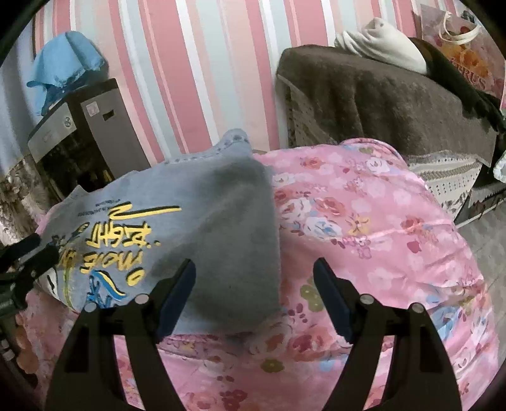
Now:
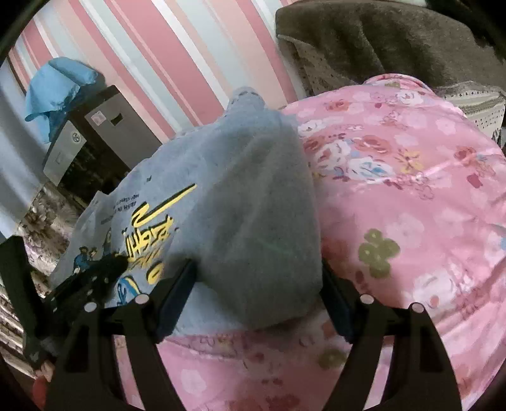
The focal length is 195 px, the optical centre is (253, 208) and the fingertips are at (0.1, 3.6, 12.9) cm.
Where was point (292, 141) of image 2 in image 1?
[266, 191]
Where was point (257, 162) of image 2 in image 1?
[238, 203]
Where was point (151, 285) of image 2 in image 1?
[130, 286]
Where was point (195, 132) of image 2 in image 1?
[189, 161]
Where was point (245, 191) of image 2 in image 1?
[226, 224]
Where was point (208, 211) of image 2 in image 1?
[191, 235]
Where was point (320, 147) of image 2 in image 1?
[287, 200]
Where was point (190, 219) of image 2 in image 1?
[172, 238]
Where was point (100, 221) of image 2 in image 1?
[77, 213]
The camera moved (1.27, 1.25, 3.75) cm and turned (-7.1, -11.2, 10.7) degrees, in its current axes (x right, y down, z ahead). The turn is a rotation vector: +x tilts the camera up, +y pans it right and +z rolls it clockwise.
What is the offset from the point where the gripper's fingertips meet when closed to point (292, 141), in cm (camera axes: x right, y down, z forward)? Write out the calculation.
In image 1: (266, 191)
Lens distortion: too large to triangulate
Estimated depth ≈ 14.6 cm
Right of the camera ≈ 3.1 cm
Down from the camera ≈ -5.2 cm
From the fingertips = (right, down, depth) − fingertips = (3.1, -5.2, 14.6) − (0.1, 3.6, 12.9) = (3.0, -8.8, 1.7) cm
Is that point where the fingertips would close? no
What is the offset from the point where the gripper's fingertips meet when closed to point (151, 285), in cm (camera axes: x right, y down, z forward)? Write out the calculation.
In image 1: (130, 286)
Lens distortion: too large to triangulate
Estimated depth ≈ 12.4 cm
Right of the camera ≈ -7.7 cm
Down from the camera ≈ 5.8 cm
From the fingertips = (right, down, depth) − fingertips = (-7.7, 5.8, 12.4) − (0.1, 3.6, 12.9) = (-7.8, 2.2, -0.5) cm
Is that point where the fingertips would close? no
